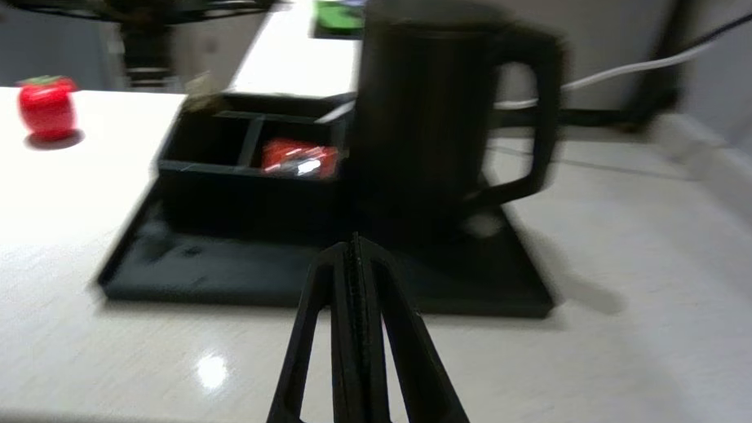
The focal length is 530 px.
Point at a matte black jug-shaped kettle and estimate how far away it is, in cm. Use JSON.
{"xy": [439, 43], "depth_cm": 36.2}
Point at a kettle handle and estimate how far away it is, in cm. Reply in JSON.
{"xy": [533, 47], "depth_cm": 36.4}
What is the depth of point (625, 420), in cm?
32.0
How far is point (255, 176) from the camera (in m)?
0.45
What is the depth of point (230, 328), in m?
0.36
